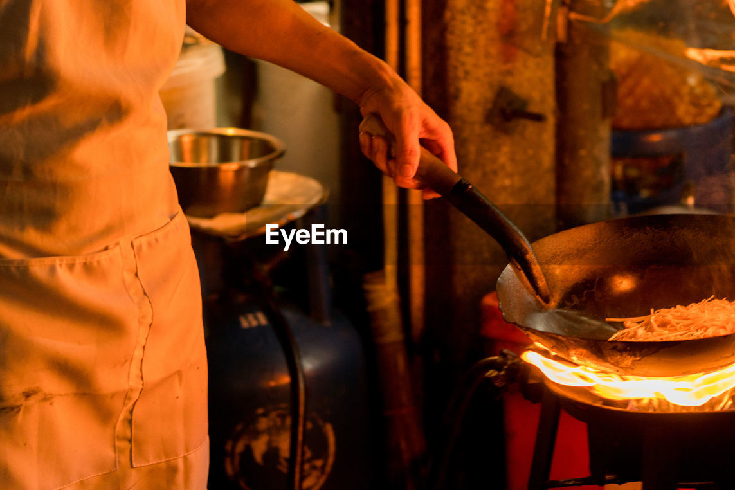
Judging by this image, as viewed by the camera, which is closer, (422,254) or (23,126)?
(23,126)

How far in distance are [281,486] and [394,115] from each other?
159cm

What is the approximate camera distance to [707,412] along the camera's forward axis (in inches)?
51.7

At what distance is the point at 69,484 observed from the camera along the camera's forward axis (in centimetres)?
129

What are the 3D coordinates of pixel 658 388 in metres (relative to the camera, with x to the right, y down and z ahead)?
(0.58, 0.28, 1.43)

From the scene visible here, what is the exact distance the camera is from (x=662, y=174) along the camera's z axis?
3637 mm

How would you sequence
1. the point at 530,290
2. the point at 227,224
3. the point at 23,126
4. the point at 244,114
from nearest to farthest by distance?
1. the point at 23,126
2. the point at 530,290
3. the point at 227,224
4. the point at 244,114

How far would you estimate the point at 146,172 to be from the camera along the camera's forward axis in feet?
4.32

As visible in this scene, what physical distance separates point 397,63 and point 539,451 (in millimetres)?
1692

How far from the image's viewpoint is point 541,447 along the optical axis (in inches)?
63.9

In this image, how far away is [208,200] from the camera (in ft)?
7.97

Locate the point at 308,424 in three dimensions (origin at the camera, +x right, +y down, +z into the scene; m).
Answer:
(-0.21, 0.63, 2.55)

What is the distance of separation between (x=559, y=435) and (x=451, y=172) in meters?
1.08

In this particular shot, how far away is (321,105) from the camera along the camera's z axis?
3526mm

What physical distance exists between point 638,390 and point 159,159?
1044 mm

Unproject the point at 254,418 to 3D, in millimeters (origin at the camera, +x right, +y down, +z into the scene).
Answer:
(-388, 598, 2495)

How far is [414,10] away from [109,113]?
68.2 inches

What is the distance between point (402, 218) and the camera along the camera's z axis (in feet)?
9.79

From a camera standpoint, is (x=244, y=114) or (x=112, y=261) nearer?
(x=112, y=261)

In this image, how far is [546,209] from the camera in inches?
109

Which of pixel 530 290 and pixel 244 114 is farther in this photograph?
pixel 244 114

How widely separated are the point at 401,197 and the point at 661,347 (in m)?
1.77

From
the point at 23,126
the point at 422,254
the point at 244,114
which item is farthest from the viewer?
the point at 244,114
